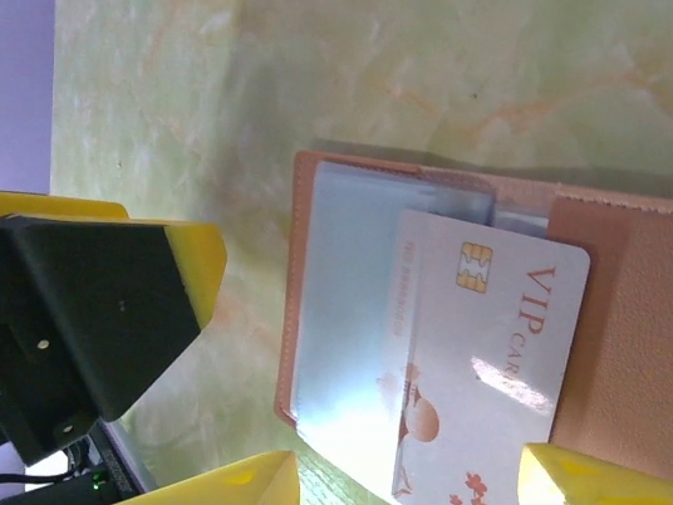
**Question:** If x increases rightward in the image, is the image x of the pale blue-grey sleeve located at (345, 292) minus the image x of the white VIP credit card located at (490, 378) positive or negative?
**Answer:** negative

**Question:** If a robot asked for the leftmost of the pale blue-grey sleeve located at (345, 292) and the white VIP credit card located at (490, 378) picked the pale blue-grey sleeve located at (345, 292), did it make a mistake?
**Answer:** no

